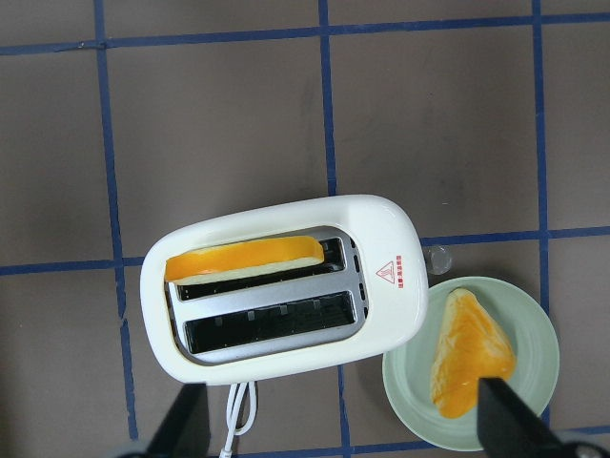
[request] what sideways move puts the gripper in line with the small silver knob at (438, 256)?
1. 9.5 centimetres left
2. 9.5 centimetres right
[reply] 2. 9.5 centimetres right
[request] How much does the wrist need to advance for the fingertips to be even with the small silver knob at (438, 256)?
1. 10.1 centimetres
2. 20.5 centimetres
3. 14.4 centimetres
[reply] 2. 20.5 centimetres
